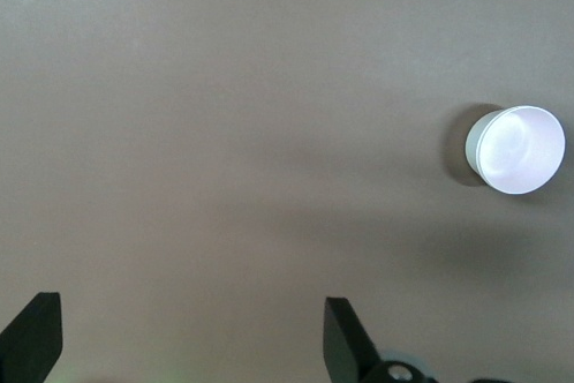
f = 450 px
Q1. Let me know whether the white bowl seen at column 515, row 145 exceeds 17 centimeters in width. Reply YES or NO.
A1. NO.

